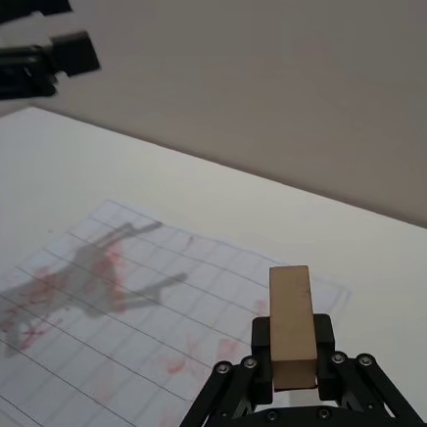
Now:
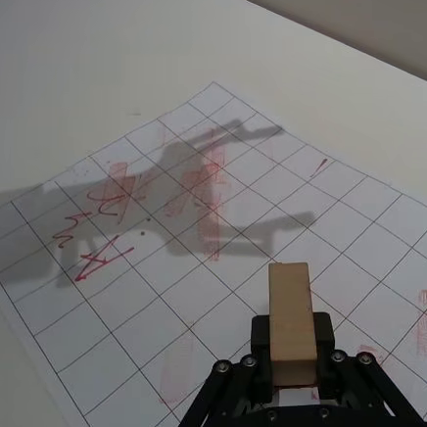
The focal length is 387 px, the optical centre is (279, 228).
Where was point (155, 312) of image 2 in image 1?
[84, 355]
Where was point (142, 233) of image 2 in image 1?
[67, 309]
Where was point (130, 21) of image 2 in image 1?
[34, 165]
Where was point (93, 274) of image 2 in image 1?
[34, 343]
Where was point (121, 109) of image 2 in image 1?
[37, 229]
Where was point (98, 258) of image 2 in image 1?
[36, 331]
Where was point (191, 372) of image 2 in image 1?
[115, 383]
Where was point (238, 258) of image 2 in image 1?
[138, 309]
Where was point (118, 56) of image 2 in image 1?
[28, 192]
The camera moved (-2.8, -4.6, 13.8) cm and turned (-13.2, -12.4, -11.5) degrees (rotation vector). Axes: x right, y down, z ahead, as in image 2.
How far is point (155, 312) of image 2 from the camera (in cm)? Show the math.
In image 1: (84, 355)
Lens distortion: small
Corrected for the turn = (84, 355) rotated by (13.2, 12.4, 11.5) degrees = (175, 227)
Shift in y = 227 − 312 = -85 px
Pixels from centre = 227 − 228 = -1 px
Depth = (focal length × move down − pixels from centre × move ahead) ÷ shift = (387 × (-4.6) − (-1) × 13.8) ÷ (-85) = (-1780.2 − (-13.8)) ÷ (-85) = -1766.4 ÷ (-85) = 20.8 cm
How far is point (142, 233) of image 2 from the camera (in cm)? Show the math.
In image 1: (67, 309)
Lens distortion: small
Corrected for the turn = (67, 309) rotated by (13.2, 12.4, 11.5) degrees = (165, 184)
Shift in y = 184 − 233 = -49 px
Pixels from centre = 184 − 228 = -44 px
Depth = (focal length × move down − pixels from centre × move ahead) ÷ shift = (387 × (-4.6) − (-44) × 13.8) ÷ (-49) = (-1780.2 − (-607.2)) ÷ (-49) = -1173 ÷ (-49) = 23.9 cm
